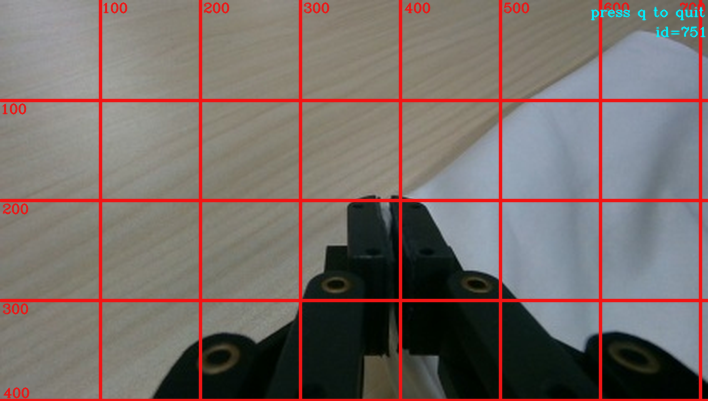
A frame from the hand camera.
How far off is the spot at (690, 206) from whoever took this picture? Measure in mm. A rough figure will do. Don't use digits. One hundred eighty-six millimetres
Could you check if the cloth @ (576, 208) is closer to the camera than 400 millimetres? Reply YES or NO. YES
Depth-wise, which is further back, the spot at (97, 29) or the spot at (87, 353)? The spot at (97, 29)
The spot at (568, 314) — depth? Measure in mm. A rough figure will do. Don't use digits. One hundred forty millimetres
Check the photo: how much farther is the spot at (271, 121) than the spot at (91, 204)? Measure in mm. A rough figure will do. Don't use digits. Forty millimetres
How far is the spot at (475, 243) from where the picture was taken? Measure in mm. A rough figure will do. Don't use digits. One hundred fifty-two millimetres
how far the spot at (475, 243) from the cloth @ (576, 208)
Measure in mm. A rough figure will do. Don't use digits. Sixty-five millimetres
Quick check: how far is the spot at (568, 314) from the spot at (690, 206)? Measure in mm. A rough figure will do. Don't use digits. One hundred nine millimetres
